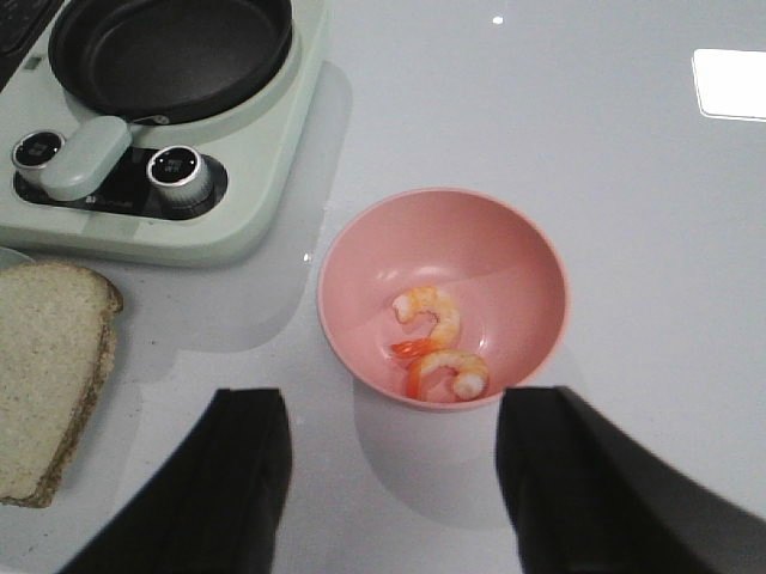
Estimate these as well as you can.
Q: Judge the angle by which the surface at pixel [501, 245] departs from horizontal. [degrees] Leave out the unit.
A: 61
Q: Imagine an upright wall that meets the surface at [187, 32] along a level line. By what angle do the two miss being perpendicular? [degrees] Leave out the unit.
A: 2
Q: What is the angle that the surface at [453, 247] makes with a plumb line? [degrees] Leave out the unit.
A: 33
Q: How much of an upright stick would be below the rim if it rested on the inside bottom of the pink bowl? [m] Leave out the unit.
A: 0.049
